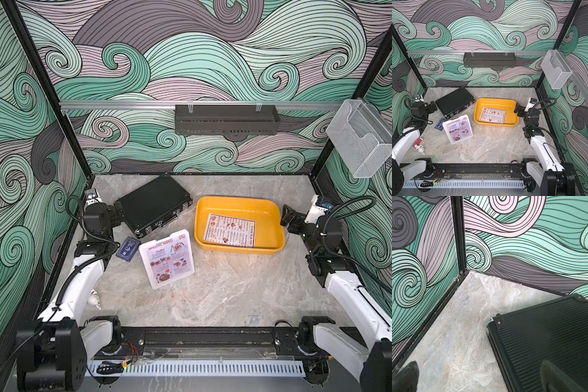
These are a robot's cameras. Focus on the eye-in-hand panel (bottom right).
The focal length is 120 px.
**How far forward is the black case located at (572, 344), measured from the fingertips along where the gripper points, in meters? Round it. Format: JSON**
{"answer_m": 0.13}

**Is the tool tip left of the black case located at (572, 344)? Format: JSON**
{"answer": true}

